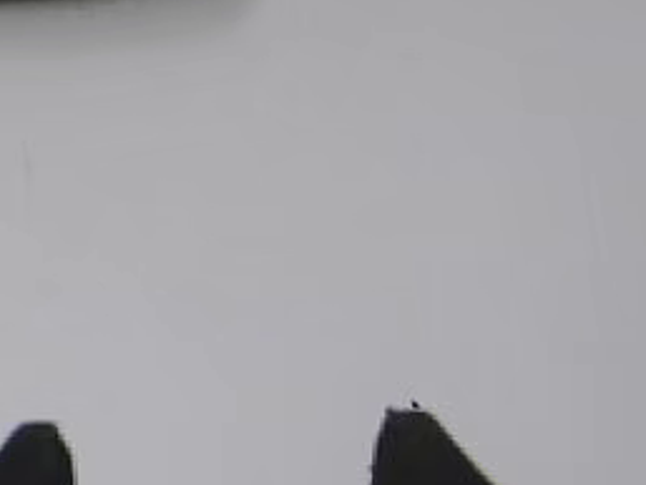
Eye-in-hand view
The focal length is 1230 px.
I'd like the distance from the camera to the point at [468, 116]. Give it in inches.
18.8
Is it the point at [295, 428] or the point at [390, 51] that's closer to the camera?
point at [295, 428]
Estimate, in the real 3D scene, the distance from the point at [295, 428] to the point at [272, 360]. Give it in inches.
1.0
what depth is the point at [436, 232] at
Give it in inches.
17.4
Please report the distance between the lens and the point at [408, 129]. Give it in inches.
18.6
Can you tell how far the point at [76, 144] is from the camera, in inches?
17.8
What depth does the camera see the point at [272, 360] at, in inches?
15.8
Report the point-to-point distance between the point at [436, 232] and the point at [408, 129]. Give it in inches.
2.0
